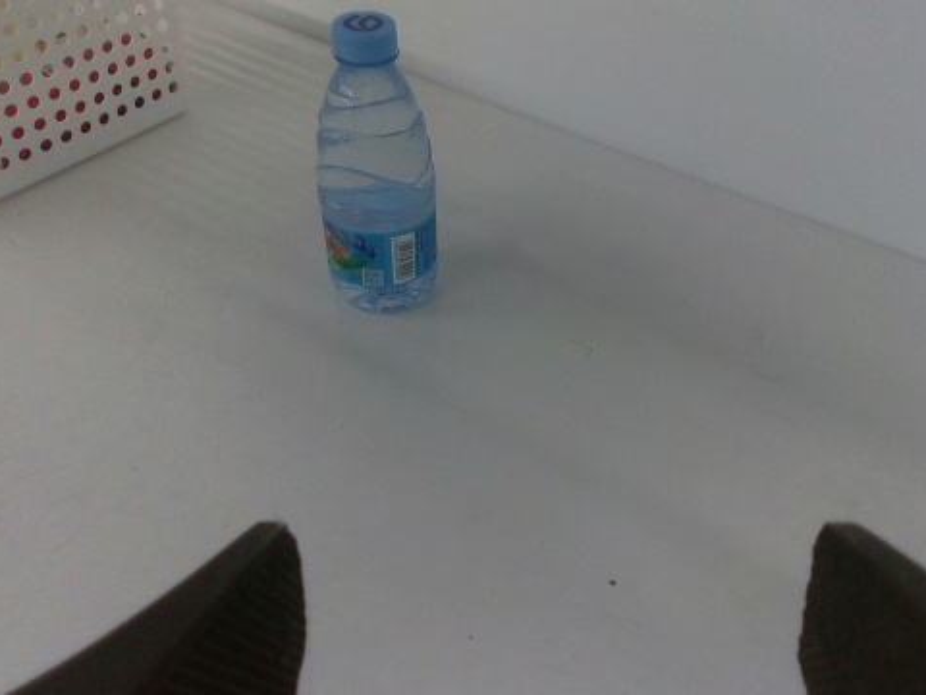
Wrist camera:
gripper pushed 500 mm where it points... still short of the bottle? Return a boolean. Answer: False
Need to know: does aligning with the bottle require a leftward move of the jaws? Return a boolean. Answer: True
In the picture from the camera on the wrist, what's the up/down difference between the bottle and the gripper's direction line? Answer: Up by 11 mm
